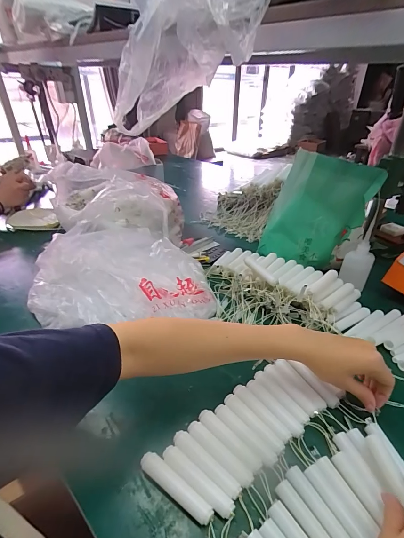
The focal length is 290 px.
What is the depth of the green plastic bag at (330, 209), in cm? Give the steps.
Edges: (345, 159), (299, 263)
Physical span ≈ 24.3 cm
Span in pixels = √((345 − 299)² + (263 − 159)²) = 114 px
Distance from the camera = focal length × physical span / span in pixels = 290 × 24.3 / 114 = 61.8 cm
